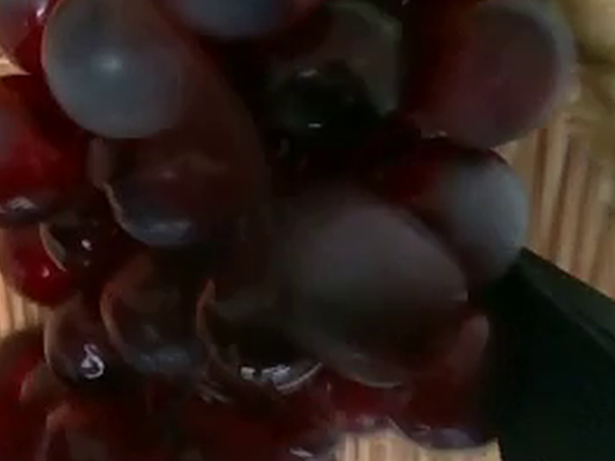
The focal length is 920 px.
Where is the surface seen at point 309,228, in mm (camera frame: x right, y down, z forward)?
(0, 0, 102)

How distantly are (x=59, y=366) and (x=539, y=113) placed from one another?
78mm

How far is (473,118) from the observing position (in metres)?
0.11

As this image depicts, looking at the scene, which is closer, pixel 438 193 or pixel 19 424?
pixel 438 193

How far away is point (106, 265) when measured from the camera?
131mm

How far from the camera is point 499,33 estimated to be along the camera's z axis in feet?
0.35

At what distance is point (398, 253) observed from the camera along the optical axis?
0.334ft

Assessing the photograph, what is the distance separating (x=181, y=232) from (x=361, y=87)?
0.090 feet

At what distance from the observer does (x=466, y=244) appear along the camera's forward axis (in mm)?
114

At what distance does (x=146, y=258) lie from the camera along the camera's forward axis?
0.12m

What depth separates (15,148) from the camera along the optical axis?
0.11 m

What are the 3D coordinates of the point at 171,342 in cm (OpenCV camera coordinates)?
(-1.8, 1.4, 12.0)

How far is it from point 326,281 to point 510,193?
0.104 ft

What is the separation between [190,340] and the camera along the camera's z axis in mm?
119

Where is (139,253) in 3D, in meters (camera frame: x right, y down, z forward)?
(-0.023, 0.003, 0.126)

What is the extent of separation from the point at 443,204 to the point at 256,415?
0.129 ft

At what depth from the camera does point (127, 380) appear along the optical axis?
0.14 meters

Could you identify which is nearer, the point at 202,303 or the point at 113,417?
the point at 202,303

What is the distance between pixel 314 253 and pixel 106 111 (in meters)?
0.03
